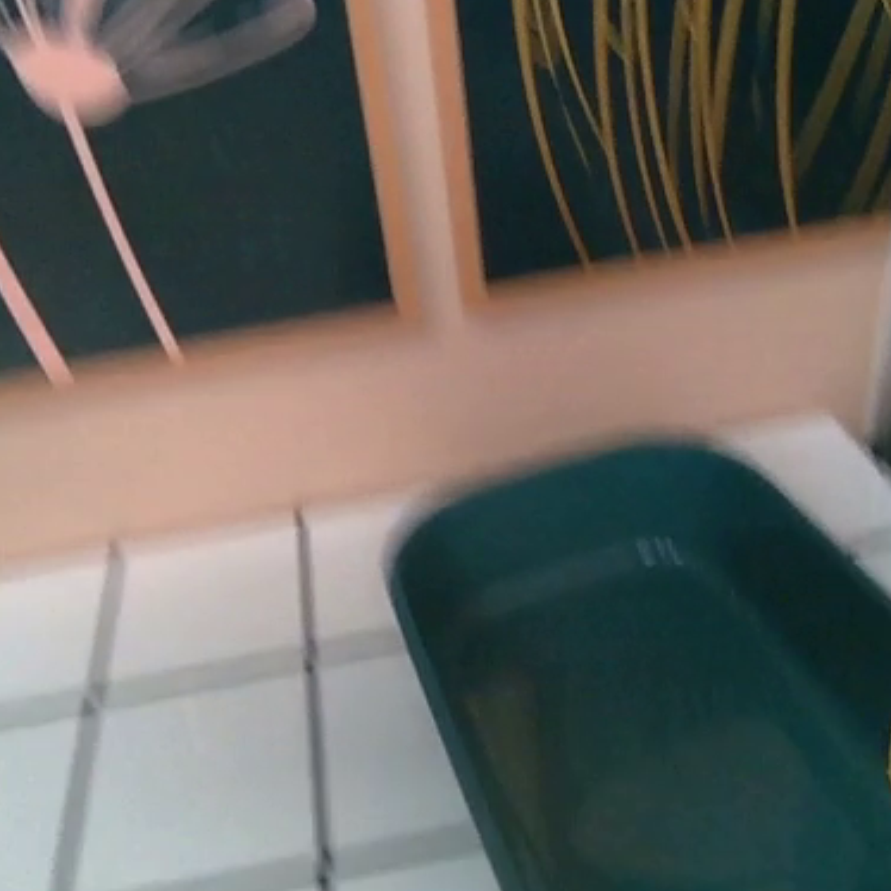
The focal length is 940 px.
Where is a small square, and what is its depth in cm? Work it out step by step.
Pixel: (198, 784)
Opposite edges: (89, 806), (309, 765)
Span in the image = √((309 - 89)² + (806 - 765)²) = 224 px
True span ≈ 9.0 cm
Depth = focal length × true span / span in the image = 940 × 9.0 / 224 = 37.8 cm
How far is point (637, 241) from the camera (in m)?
0.45
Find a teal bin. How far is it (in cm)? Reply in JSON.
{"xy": [663, 673], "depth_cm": 39.3}
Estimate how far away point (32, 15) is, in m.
0.36
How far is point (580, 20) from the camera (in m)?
0.39
